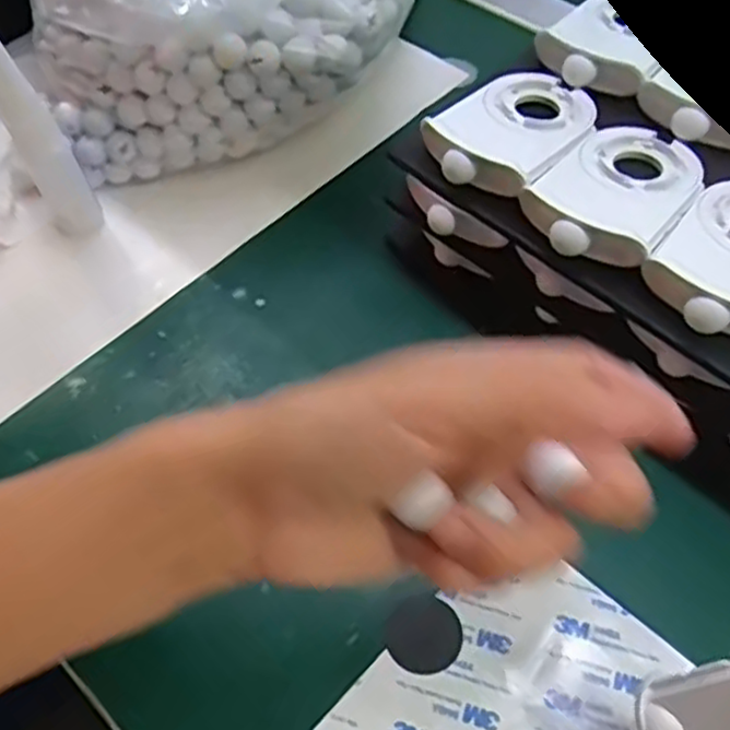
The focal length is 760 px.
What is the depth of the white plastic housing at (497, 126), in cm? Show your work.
Edges: (442, 175), (587, 94)
Real size ≈ 7.7 cm
Size in pixels = √((587 − 442)² + (175 − 94)²) = 166 px
Distance from the camera = focal length × real size ÷ size in pixels = 760 × 7.7 ÷ 166 = 35.3 cm
